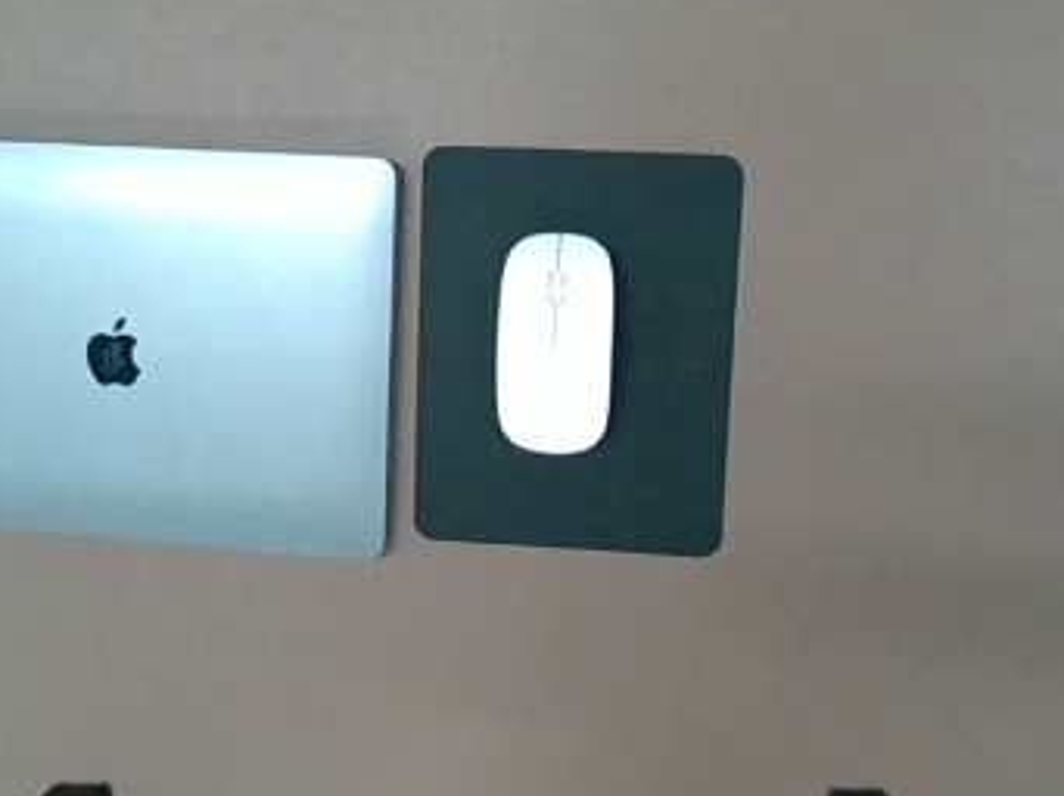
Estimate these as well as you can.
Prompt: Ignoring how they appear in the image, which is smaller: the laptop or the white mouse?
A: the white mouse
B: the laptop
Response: A: the white mouse

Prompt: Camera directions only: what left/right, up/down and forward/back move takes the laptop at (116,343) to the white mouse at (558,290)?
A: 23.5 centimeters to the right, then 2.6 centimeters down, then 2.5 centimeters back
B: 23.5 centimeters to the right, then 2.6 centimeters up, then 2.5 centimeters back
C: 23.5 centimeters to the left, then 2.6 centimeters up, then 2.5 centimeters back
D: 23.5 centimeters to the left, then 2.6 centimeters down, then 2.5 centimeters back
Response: B: 23.5 centimeters to the right, then 2.6 centimeters up, then 2.5 centimeters back

